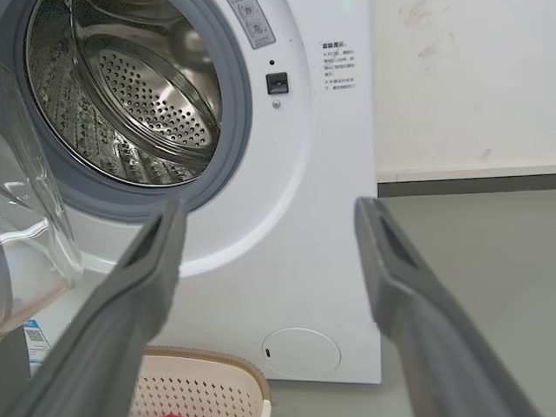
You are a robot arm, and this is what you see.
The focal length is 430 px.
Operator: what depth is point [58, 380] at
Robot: roughly 6.5 cm
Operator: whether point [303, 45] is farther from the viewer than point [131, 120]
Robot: no
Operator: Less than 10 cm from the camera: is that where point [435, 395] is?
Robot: yes
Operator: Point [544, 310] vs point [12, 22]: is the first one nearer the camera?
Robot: no
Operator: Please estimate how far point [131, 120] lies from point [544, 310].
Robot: roughly 85.1 cm
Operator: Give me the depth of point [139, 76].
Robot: roughly 84.4 cm
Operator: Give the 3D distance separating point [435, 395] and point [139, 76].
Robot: roughly 88.4 cm
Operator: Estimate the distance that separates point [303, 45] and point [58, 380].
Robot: roughly 39.6 cm
